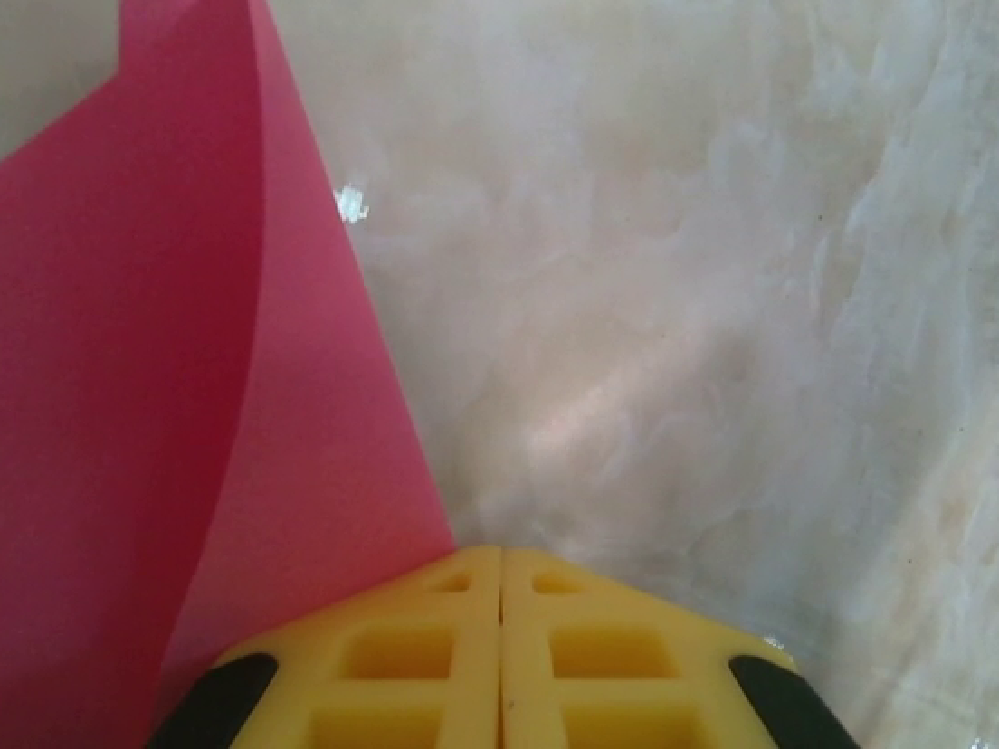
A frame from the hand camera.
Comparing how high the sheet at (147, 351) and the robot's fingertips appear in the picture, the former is higher.
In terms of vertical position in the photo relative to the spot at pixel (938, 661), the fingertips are further up.
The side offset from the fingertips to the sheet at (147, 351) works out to 3 centimetres left.
